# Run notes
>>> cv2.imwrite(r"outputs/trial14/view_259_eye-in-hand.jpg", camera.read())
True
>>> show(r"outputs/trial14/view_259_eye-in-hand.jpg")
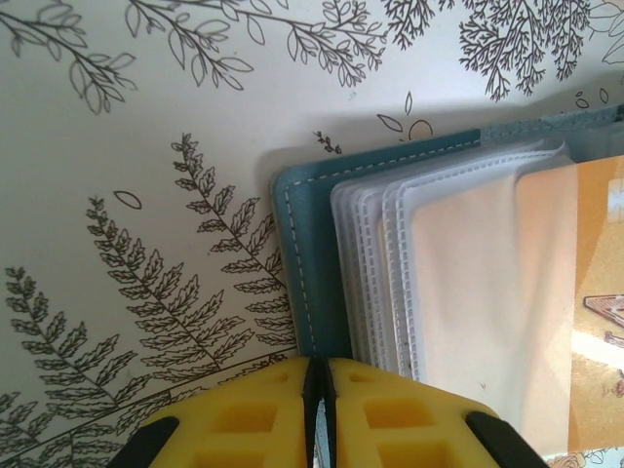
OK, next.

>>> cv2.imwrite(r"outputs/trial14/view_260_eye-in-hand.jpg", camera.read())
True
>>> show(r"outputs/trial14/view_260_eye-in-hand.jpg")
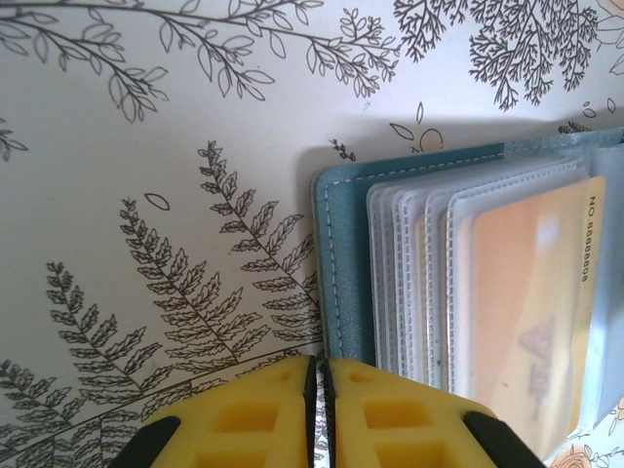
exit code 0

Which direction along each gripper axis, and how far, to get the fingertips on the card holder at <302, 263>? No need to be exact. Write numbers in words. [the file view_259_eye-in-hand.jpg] Left by zero inches, up by one inch and forward by zero inches
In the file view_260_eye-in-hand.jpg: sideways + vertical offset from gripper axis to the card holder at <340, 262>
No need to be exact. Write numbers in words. Right by zero inches and up by one inch
